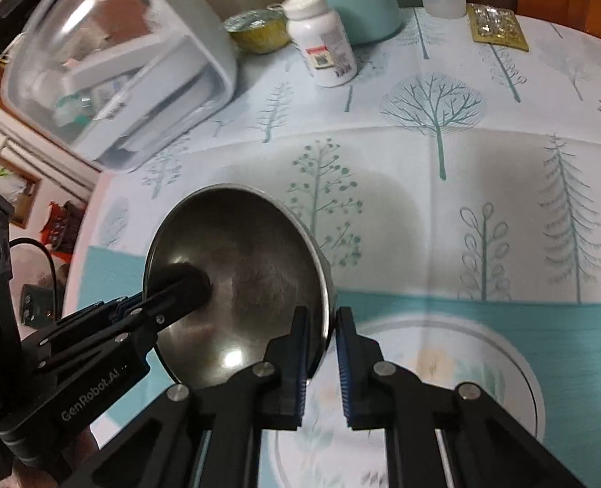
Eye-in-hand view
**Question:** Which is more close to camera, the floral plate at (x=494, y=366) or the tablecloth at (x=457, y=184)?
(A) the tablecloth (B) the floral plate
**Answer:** B

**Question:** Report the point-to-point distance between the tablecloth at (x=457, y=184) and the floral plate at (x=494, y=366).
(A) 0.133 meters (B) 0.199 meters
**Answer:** A

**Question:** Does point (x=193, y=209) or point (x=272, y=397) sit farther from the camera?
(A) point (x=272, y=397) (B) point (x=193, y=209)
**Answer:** B

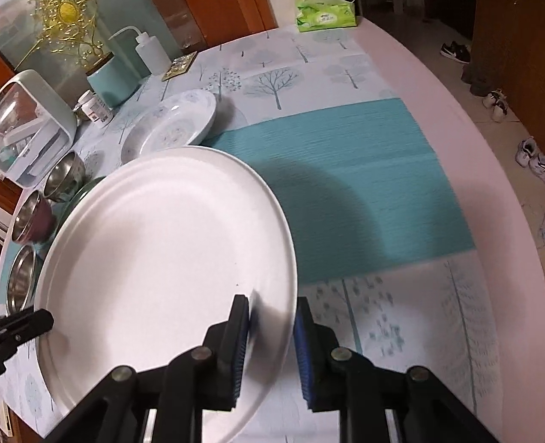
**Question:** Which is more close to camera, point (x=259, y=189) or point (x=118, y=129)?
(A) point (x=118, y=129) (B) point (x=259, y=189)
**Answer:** B

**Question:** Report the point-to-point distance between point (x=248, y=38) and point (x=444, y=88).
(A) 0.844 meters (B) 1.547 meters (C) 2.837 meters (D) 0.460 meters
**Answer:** D

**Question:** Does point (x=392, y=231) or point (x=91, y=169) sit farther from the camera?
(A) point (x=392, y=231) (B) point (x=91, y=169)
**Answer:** B

